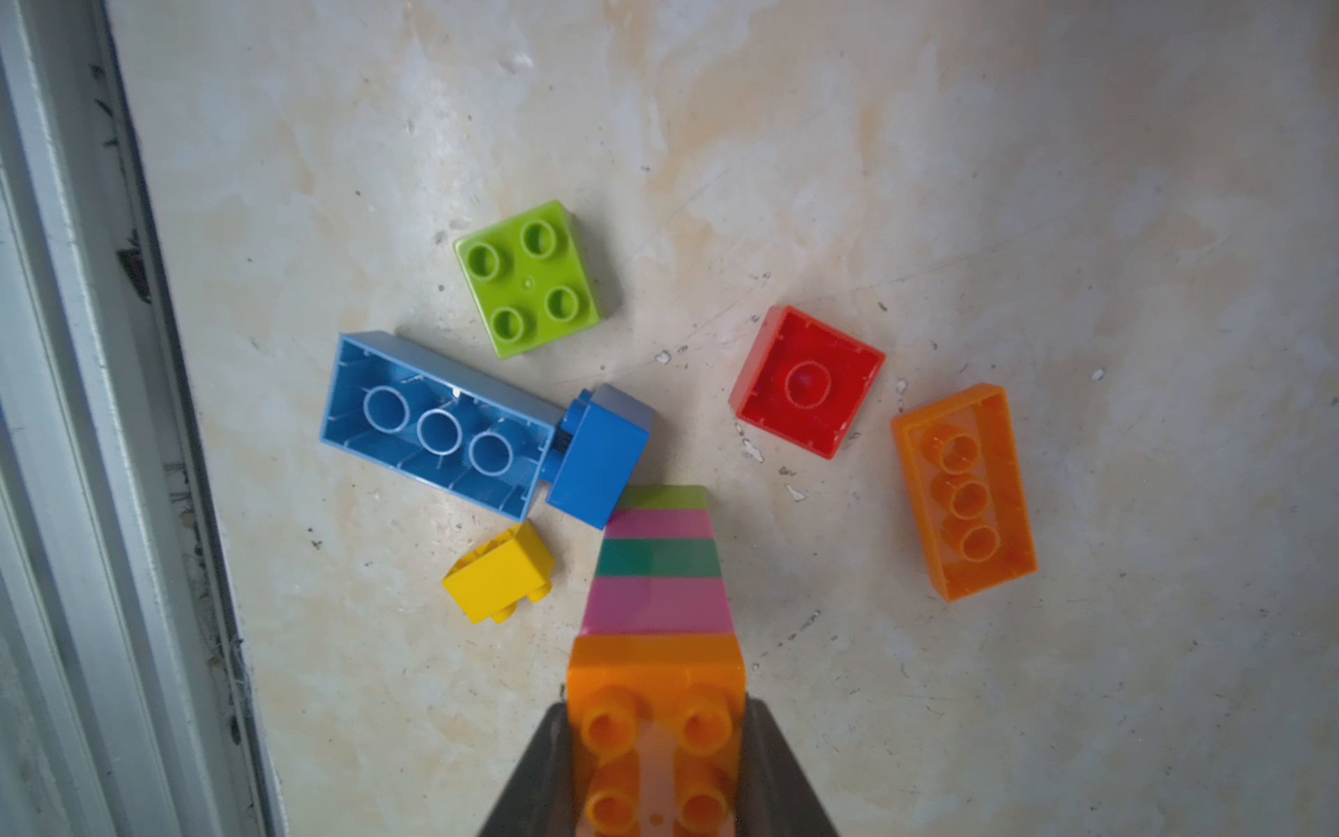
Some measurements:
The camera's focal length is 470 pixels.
Input: What distance separates the lime brick at pixel x=523, y=268 from the yellow brick at pixel x=504, y=573?
a) 5.5 centimetres b) 9.3 centimetres c) 3.3 centimetres
Output: b
Input: Does a 4 centimetres opening suffice to grasp the yellow brick at pixel x=504, y=573 across its width?
a) No b) Yes
Output: b
Input: Before I go further, how long is the orange brick at pixel x=955, y=437?
a) 6.6 centimetres b) 18.6 centimetres c) 13.2 centimetres d) 9.3 centimetres
Output: a
Input: Which one is more distant from the lens: the lime brick at pixel x=523, y=268 or the yellow brick at pixel x=504, y=573?
a) the yellow brick b) the lime brick
Output: a
Input: Let's figure out how wide the lime brick at pixel x=523, y=268 is.
a) 5.2 centimetres b) 1.9 centimetres c) 3.2 centimetres
Output: c
